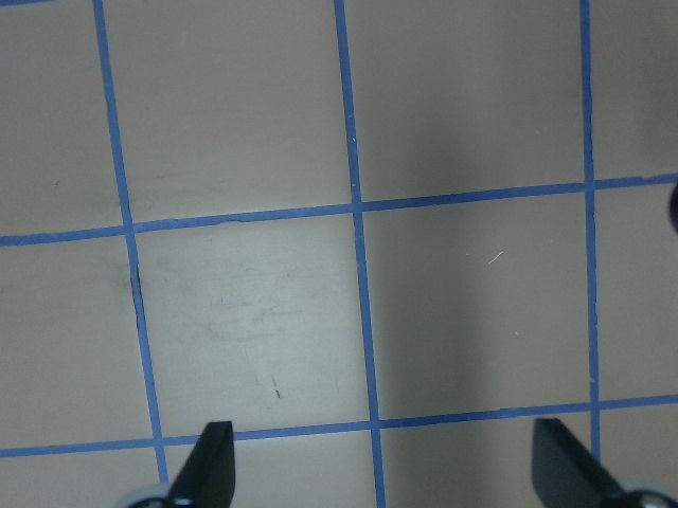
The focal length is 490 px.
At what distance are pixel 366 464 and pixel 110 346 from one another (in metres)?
0.309

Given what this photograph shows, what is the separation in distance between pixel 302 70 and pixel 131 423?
425 mm

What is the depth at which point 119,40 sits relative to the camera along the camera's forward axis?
1.619 feet

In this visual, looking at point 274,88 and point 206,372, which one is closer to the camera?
point 274,88

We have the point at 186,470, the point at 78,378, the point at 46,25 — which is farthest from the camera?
the point at 78,378

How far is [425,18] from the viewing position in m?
0.489

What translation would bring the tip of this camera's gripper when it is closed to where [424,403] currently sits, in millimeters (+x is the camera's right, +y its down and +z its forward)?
(77, 107, 377)

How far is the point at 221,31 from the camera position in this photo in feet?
1.613

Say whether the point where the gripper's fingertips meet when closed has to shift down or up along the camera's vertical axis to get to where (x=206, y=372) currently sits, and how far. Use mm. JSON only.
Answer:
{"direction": "down", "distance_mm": 72}

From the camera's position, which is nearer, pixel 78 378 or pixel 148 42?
pixel 148 42

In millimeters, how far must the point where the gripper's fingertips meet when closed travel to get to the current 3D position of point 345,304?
365

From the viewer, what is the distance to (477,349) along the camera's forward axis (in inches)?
20.84

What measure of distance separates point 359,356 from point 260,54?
331 millimetres

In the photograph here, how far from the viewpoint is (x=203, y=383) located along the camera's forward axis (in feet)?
1.762

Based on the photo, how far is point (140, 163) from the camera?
1.669 ft

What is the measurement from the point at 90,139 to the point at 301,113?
0.220 metres

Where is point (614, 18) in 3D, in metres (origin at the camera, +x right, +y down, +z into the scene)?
(0.271, -0.235, 0.487)

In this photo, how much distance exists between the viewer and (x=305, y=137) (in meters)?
0.504

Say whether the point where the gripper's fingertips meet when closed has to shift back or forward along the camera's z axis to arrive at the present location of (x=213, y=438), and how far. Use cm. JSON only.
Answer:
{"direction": "back", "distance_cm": 2.8}

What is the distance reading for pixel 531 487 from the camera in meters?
0.548

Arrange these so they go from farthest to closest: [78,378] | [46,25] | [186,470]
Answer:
[78,378] → [46,25] → [186,470]

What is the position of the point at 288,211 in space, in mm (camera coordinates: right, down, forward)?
(-58, -44, 514)

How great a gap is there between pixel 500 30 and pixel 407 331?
0.323 meters

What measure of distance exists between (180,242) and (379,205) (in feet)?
0.701

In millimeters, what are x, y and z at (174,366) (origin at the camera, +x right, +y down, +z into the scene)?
(-185, 124, 535)

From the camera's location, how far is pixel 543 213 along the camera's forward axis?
51.1cm
